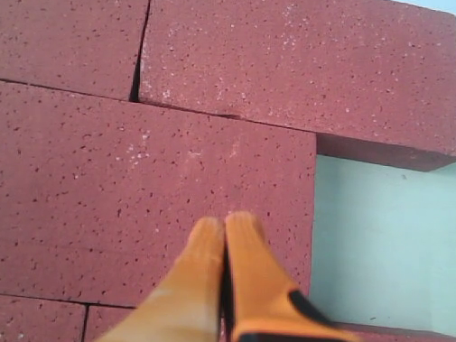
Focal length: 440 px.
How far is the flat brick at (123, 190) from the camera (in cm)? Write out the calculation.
True size: about 11.7 cm
Opposite edges: (112, 303), (133, 105)
Size in pixels = sqrt((133 - 112)^2 + (303 - 105)^2) = 199 px
Distance = focal length * true size / size in pixels = 440 * 11.7 / 199 = 25.9 cm
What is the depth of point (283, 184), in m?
0.286
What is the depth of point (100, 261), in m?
0.253
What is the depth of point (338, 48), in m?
0.324
